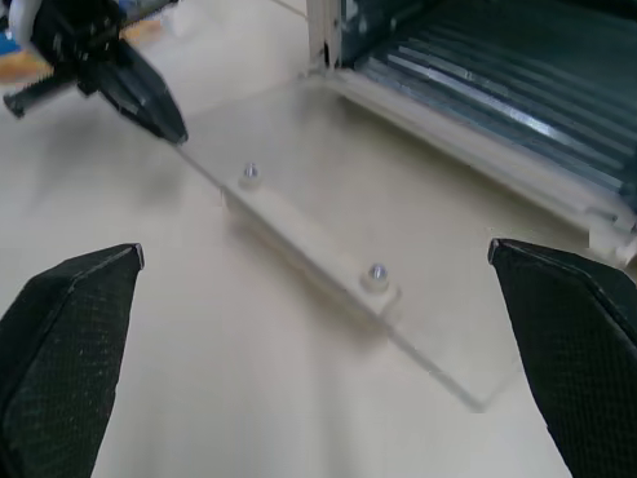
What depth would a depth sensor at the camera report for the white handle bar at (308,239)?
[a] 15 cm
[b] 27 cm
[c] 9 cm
b

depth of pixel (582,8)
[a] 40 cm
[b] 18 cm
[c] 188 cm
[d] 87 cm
a

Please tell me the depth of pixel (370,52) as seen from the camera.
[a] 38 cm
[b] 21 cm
a

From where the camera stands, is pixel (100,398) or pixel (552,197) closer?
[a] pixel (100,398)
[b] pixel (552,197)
a

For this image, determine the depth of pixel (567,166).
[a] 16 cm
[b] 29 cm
b

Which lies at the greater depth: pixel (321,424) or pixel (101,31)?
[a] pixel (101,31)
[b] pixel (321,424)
a

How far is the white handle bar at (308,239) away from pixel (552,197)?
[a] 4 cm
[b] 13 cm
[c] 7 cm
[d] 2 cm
b

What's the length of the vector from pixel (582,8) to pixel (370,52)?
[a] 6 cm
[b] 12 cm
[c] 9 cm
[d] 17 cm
d

